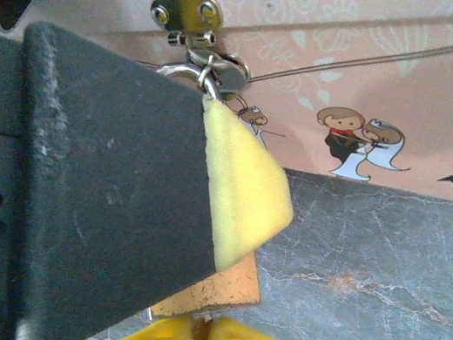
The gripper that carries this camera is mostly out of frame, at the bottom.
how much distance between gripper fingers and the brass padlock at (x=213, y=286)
0.017 meters
